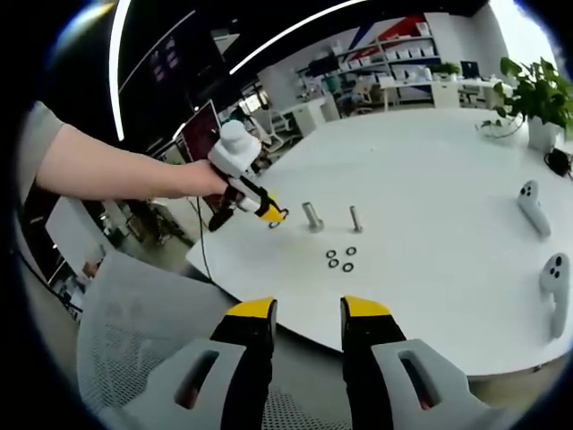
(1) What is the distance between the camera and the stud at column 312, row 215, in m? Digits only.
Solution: 0.387
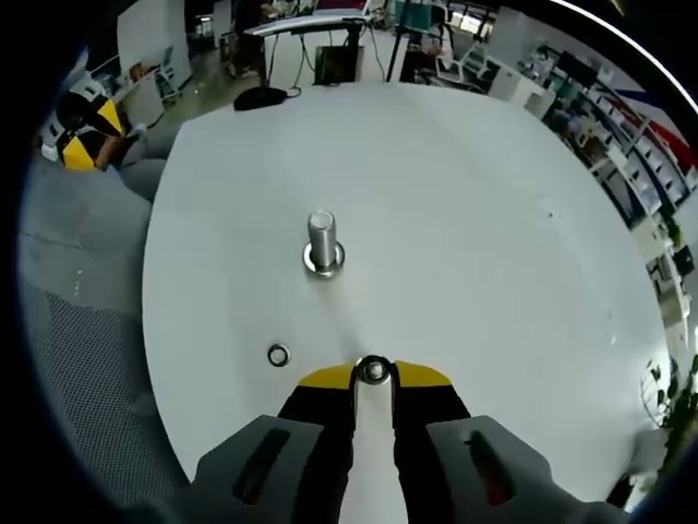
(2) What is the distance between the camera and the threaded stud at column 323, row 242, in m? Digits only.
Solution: 0.164
